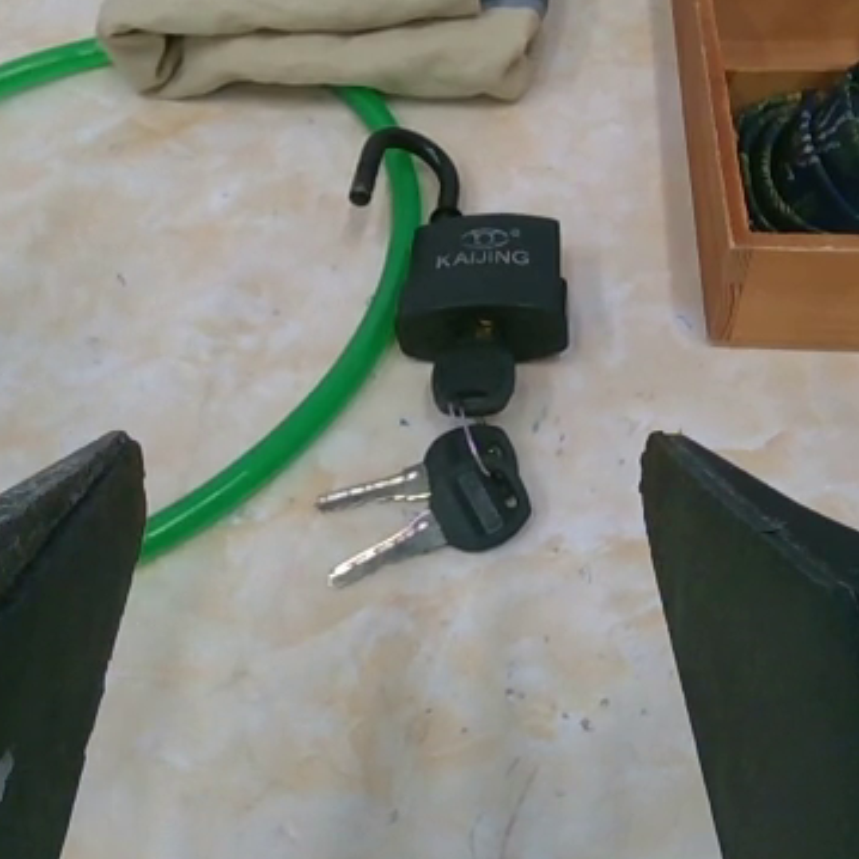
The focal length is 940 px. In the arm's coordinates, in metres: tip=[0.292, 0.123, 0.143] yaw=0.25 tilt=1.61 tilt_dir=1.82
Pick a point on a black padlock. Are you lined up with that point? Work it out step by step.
Black padlock: at (484, 290)
Going straight down, the gripper lands at: (459, 734)
Gap right in the image ≈ 0.014 m
Gap up in the image ≈ 0.128 m
Image right, in the arm's axes = (cos(yaw), sin(yaw)) = (cos(0.25), sin(0.25)) = (0.969, 0.247)
Image up, in the arm's axes = (-sin(yaw), cos(yaw)) = (-0.247, 0.969)
Move = gap right × image right + gap up × image up = 0.014 × (0.969, 0.247) + 0.128 × (-0.247, 0.969) = (-0.018, 0.127) m
Goal = tip + move = (0.292, 0.123) + (-0.018, 0.127) = (0.274, 0.250) m
Distance to move = √((-0.018)² + 0.127²) = 0.128 m
Lined up (within 0.02 m)? 0.128 ≥ 0.02, so no
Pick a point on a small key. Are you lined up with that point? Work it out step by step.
Small key: at (467, 482)
Going straight down, the gripper lands at: (459, 734)
Gap right in the image ≈ 0.005 m
Gap up in the image ≈ 0.067 m
Image right, in the arm's axes = (cos(yaw), sin(yaw)) = (cos(0.25), sin(0.25)) = (0.969, 0.247)
Image up, in the arm's axes = (-sin(yaw), cos(yaw)) = (-0.247, 0.969)
Move = gap right × image right + gap up × image up = 0.005 × (0.969, 0.247) + 0.067 × (-0.247, 0.969) = (-0.012, 0.066) m
Goal = tip + move = (0.292, 0.123) + (-0.012, 0.066) = (0.280, 0.189) m
Distance to move = √((-0.012)² + 0.066²) = 0.067 m
Lined up (within 0.02 m)? 0.067 ≥ 0.02, so no
